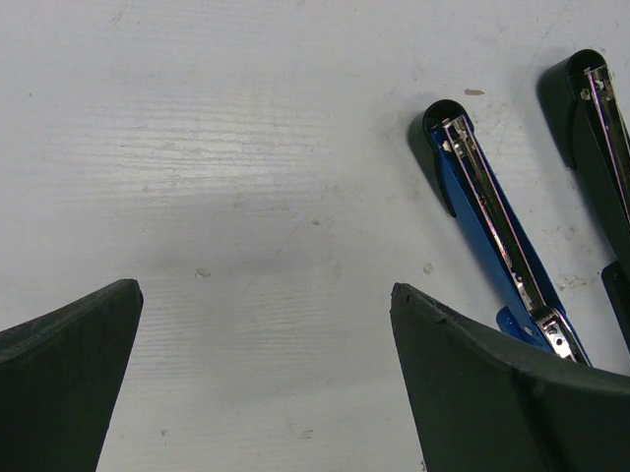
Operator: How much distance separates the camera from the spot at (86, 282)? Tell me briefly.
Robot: Estimated at 22.4 centimetres.
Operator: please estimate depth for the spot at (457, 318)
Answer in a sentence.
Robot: That's 11.1 centimetres.
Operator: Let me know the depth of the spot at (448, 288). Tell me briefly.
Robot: Roughly 27.3 centimetres from the viewpoint.
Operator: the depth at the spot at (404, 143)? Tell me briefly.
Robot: 25.8 centimetres.
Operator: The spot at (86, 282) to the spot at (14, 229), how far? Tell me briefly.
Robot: Just about 4.6 centimetres.
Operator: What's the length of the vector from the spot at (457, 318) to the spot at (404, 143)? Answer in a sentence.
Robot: I'd say 16.6 centimetres.
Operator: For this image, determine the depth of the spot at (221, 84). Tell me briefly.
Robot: 23.1 centimetres.
